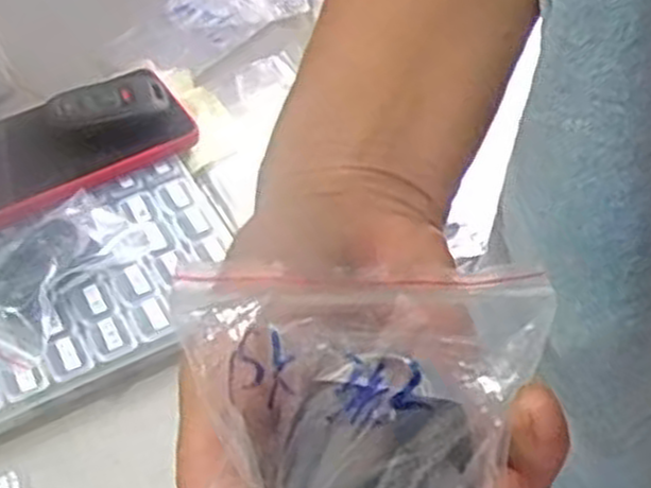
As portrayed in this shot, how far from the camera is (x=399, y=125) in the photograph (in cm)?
22.1

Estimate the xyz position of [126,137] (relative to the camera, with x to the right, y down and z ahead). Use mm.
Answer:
(-120, -64, 510)

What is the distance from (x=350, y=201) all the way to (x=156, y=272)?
0.271 metres

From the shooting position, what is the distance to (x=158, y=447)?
43.2 cm

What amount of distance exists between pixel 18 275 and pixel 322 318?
0.305 metres

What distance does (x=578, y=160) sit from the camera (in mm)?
192

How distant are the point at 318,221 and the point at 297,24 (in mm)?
454

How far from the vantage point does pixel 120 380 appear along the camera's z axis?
45.1 centimetres

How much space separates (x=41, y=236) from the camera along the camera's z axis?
1.488 ft

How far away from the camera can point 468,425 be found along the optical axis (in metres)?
0.155

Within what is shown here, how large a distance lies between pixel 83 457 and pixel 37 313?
0.250 feet

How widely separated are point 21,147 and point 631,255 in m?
0.377

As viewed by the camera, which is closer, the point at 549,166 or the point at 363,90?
the point at 549,166

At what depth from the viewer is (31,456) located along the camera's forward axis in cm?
42.0

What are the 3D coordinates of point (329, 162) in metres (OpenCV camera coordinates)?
(0.001, -0.021, 0.217)

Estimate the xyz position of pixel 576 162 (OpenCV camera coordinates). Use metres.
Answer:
(0.056, -0.018, 0.194)

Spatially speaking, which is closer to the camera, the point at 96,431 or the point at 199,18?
the point at 96,431

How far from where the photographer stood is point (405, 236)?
0.212 meters

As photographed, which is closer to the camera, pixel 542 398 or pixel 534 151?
pixel 542 398

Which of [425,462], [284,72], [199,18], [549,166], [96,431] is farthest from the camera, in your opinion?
[199,18]

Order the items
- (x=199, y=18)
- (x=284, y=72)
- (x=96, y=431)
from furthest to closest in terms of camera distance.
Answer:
1. (x=199, y=18)
2. (x=284, y=72)
3. (x=96, y=431)

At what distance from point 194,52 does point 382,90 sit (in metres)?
0.421

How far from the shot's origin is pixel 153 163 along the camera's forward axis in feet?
1.673
